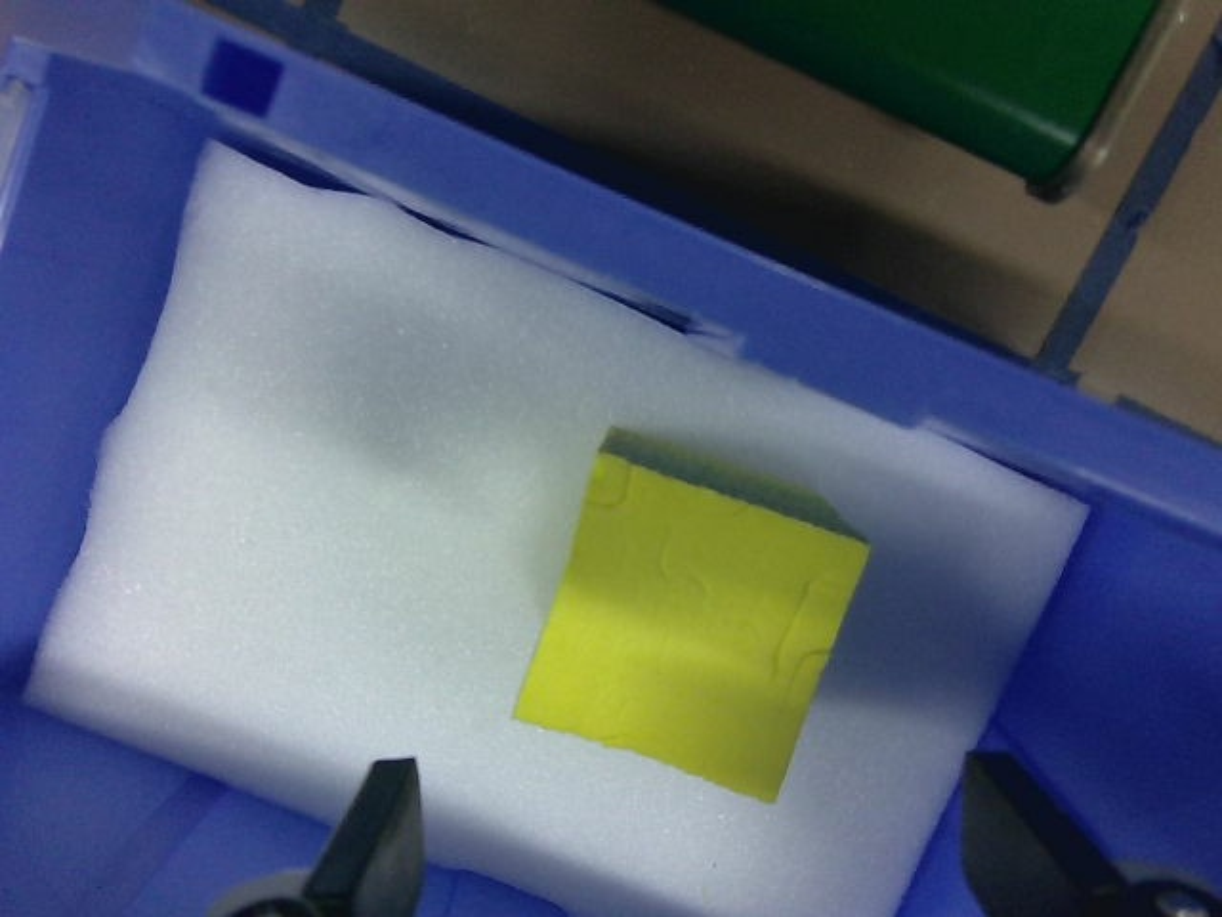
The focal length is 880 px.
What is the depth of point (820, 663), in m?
0.191
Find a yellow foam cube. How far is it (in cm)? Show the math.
Location: (688, 637)
Opposite edges: (563, 583), (819, 677)
Apparent span = √((819 − 563)² + (677 − 583)²) = 273 px
True span ≈ 5.9 cm
Depth = focal length × true span / apparent span = 880 × 5.9 / 273 = 19.0 cm
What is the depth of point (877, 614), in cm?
24.9
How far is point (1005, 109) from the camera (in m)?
0.191
